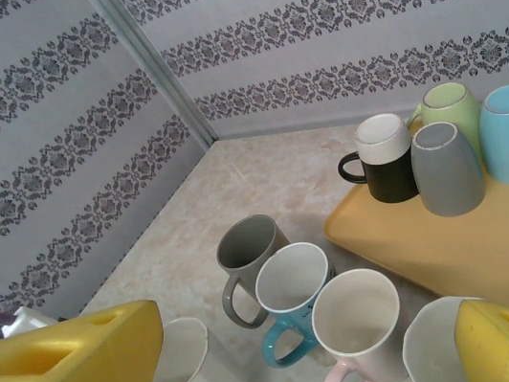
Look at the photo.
- Panning which way, right or left, would be sensible if you want the grey mug @ column 447, row 171 centred in the shot? Return JSON.
- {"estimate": "right"}
- Is a rightward sweep from the image centre the one that risks meeting the grey mug @ column 447, row 171? Return JSON.
- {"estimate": "yes"}
